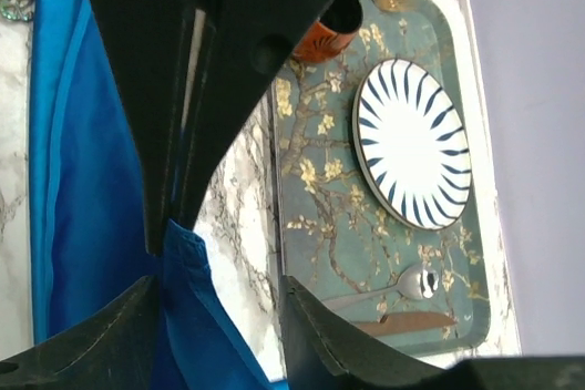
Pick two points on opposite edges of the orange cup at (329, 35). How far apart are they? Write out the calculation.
Real size ≈ 7.6 cm
Edge pixels: (307, 62), (358, 1)
Size in pixels = √((358 − 307)² + (62 − 1)²) = 80 px
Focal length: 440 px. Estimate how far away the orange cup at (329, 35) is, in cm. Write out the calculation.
Distance from the camera = focal length × real size / size in pixels = 440 × 7.6 / 80 = 41.8 cm
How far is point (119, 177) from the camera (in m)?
0.322
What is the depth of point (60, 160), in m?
0.309
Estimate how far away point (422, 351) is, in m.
0.464
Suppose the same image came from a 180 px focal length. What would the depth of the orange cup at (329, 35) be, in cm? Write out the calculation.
Distance from the camera = focal length × real size / size in pixels = 180 × 7.6 / 80 = 17.1 cm
